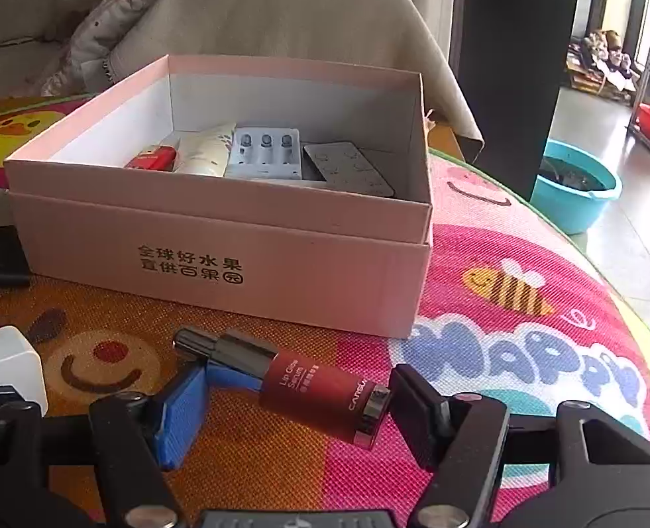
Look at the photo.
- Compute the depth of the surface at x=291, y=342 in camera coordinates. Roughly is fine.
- around 21 centimeters
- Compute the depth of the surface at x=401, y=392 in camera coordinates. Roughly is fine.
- around 13 centimeters
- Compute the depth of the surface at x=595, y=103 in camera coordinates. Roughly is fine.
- around 256 centimeters
